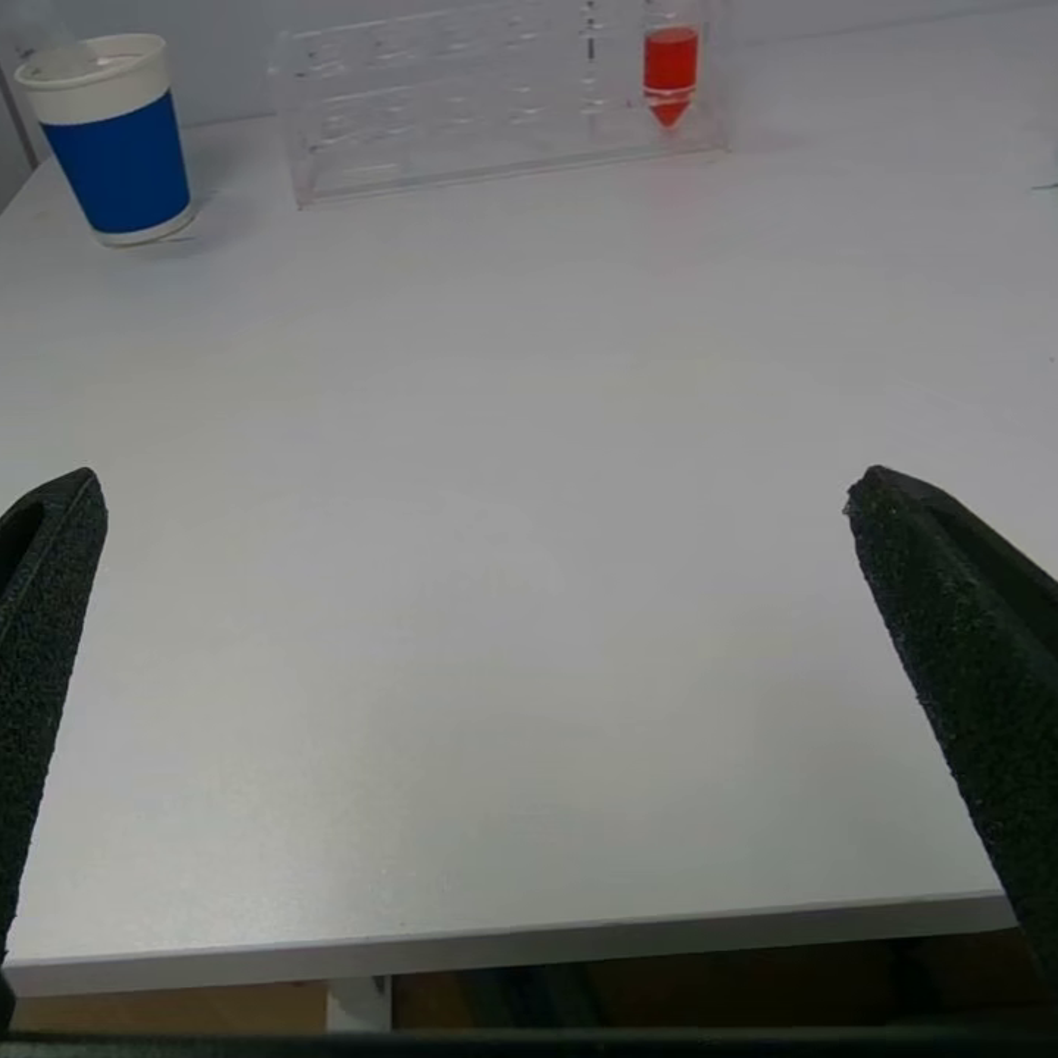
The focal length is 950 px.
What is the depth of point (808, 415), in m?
0.333
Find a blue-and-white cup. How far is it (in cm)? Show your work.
Pixel: (99, 93)
Edge pixels: (56, 152), (179, 129)
Span in the image = √((179 − 56)² + (152 − 129)²) = 125 px
Actual span ≈ 6.5 cm
Distance from the camera = focal length × actual span ÷ span in the image = 950 × 6.5 ÷ 125 = 49.4 cm
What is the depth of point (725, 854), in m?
0.219
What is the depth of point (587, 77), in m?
0.562
